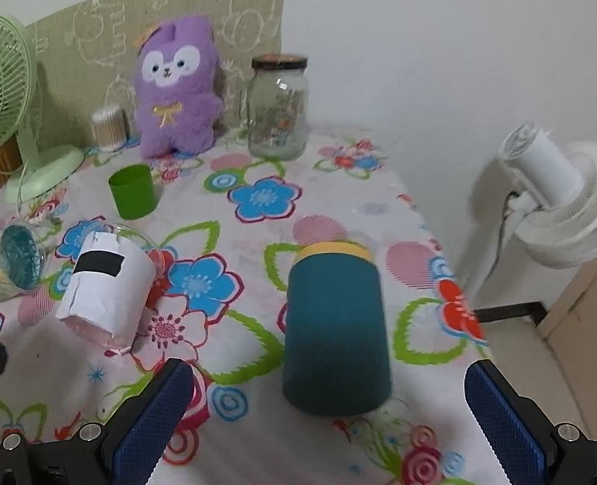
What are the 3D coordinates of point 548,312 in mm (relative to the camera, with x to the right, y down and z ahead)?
(1015, 269, 1019)

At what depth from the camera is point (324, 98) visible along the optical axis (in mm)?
531

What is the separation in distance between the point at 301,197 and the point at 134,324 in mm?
232

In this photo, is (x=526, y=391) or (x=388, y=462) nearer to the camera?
(x=388, y=462)

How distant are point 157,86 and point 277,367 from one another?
1.345 feet

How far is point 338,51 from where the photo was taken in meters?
0.476

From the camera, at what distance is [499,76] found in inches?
19.40

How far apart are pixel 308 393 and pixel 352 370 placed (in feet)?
0.091

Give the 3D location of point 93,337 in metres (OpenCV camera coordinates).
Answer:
(-0.159, 0.068, 0.206)

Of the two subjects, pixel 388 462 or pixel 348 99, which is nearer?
pixel 388 462

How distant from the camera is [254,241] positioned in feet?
1.027

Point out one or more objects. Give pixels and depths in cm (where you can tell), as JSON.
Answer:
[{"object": "yellow band", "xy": [334, 248]}, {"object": "purple plush toy", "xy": [176, 87], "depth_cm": 40.3}, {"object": "small container", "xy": [109, 127], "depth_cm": 46.5}, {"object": "glass jar", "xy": [278, 109]}, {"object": "patterned cup", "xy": [10, 262]}, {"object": "white fan", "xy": [565, 204], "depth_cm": 44.3}]

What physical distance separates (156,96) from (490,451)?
544 millimetres

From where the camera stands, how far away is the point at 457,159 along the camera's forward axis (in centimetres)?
61.9

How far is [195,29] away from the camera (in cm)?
40.2

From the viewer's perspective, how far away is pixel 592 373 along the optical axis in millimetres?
736

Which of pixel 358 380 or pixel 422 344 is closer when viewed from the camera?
pixel 358 380

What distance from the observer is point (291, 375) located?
0.171m
